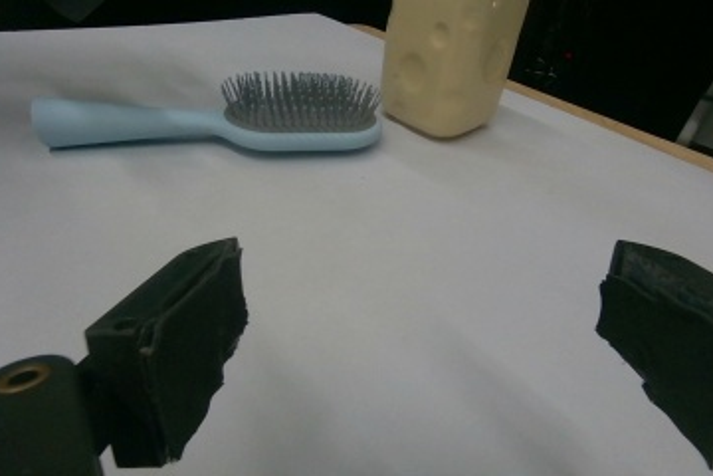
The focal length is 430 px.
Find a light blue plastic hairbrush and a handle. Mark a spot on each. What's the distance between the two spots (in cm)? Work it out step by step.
Light blue plastic hairbrush: pixel (298, 112), depth ≈ 29.0 cm
Handle: pixel (74, 123), depth ≈ 27.0 cm
Offset in the image plane ≈ 13.9 cm
Depth offset = 29.0 − 27.0 = 2.0 cm
Distance = √(offset in the image plane² + depth offset²) = √(13.9² + 2.0²) = 14.0 cm
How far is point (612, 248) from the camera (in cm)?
26.0
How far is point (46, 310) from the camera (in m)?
0.179
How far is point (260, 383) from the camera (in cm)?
16.4
